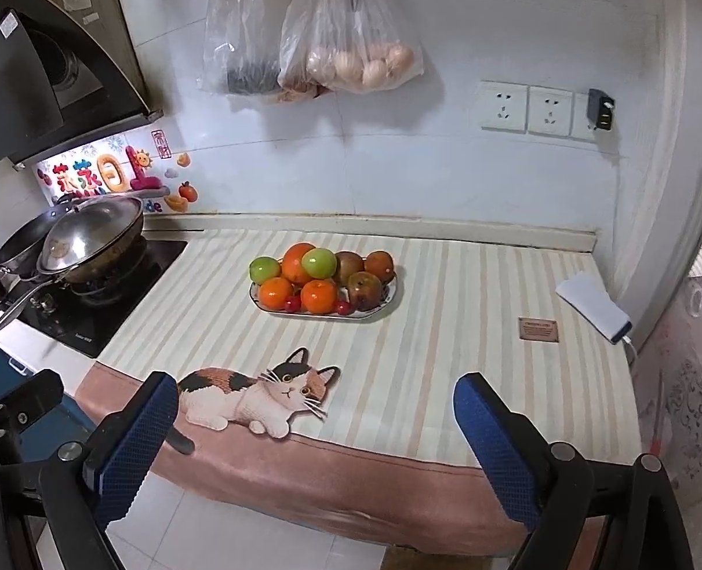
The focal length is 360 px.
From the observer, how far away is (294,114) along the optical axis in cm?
65.0

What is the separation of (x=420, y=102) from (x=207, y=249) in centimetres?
60.0

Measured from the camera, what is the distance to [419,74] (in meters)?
0.541

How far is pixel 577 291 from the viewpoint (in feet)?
1.912

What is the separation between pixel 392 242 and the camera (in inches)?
30.45

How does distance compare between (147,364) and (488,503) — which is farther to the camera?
(147,364)

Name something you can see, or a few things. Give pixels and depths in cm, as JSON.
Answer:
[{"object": "white power bank", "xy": [595, 305], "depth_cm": 55.2}]

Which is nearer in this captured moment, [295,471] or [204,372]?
[295,471]

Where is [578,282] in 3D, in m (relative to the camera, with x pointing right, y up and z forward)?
(0.444, 0.002, 0.597)

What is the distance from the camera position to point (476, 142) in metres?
0.604

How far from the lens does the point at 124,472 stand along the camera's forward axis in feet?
0.238

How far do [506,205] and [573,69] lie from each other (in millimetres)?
314

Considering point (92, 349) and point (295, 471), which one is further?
point (92, 349)

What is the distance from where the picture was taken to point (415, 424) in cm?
46.5

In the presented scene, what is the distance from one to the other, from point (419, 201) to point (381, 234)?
0.117m

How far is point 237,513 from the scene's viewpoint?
102.8 cm

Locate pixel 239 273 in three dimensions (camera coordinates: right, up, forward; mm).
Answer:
(-242, 24, 754)

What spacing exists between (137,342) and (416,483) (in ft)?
1.901
